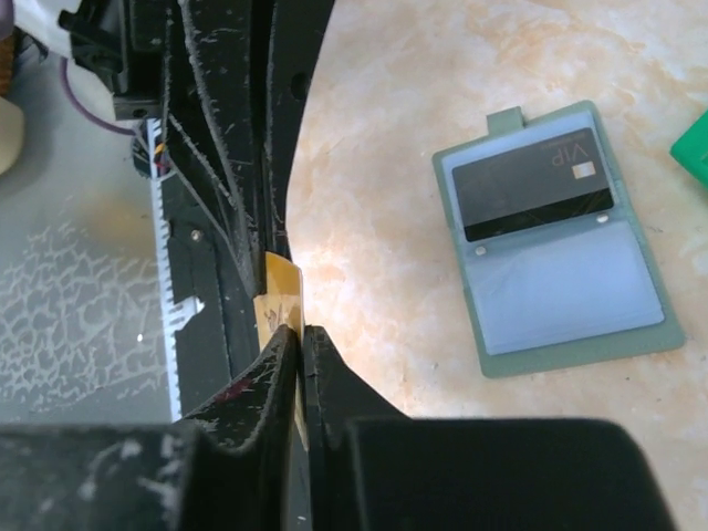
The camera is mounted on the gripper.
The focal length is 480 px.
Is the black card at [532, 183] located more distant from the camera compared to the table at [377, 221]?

no

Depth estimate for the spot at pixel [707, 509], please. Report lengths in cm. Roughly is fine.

24 cm

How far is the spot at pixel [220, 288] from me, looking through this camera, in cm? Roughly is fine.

39 cm

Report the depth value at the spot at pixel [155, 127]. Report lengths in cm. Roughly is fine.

49 cm

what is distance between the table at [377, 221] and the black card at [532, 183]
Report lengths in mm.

108 mm

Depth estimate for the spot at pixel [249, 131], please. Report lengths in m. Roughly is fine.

0.16 m

